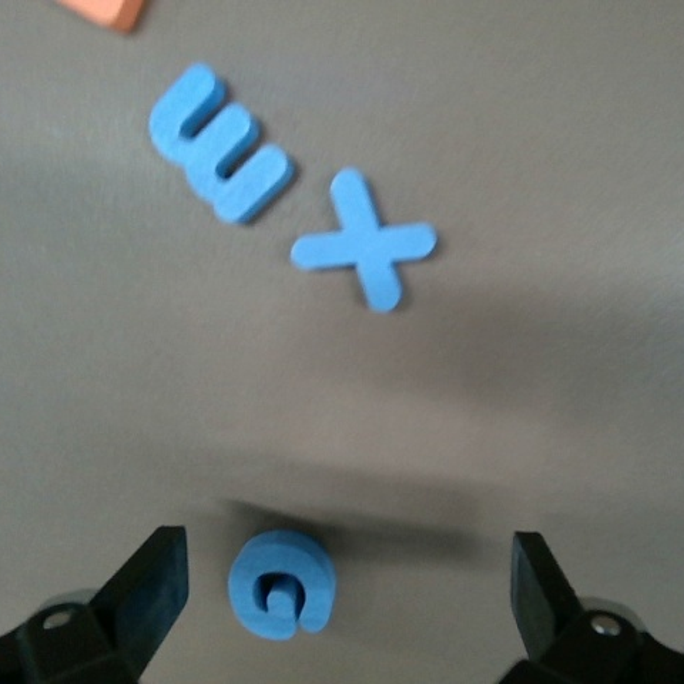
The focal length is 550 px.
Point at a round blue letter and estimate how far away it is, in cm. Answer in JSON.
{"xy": [281, 583], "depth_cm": 16.6}
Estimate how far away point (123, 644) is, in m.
0.11
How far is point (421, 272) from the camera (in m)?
0.15
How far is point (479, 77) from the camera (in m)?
0.14
